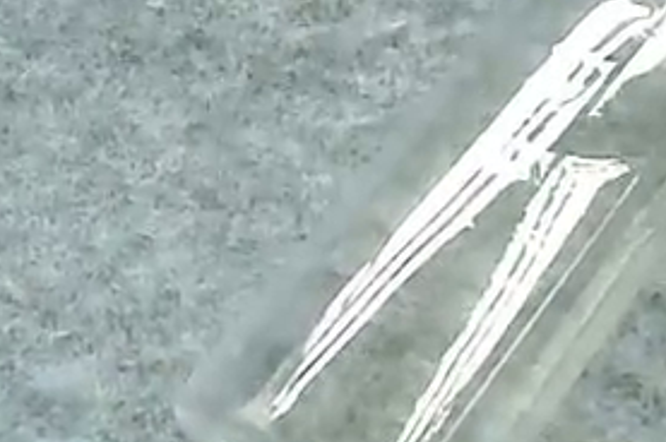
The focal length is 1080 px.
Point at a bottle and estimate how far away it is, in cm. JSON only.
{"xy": [421, 337], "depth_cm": 17.3}
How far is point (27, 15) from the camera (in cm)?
20.2
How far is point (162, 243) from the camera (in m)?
0.18
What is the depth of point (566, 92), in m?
0.15
